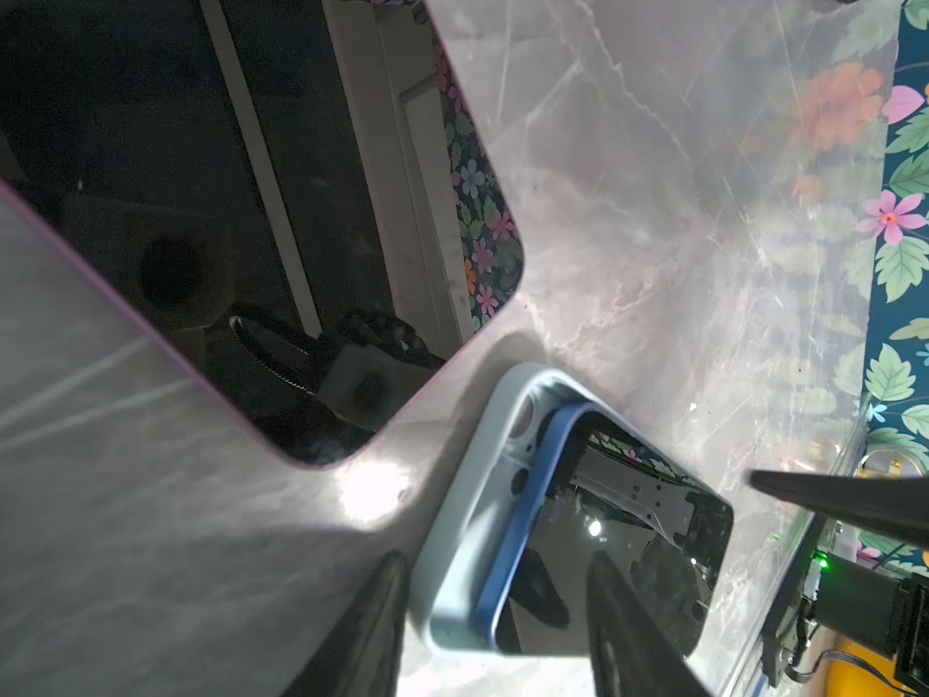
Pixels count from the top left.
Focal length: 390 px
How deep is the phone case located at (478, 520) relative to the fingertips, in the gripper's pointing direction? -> 13 mm
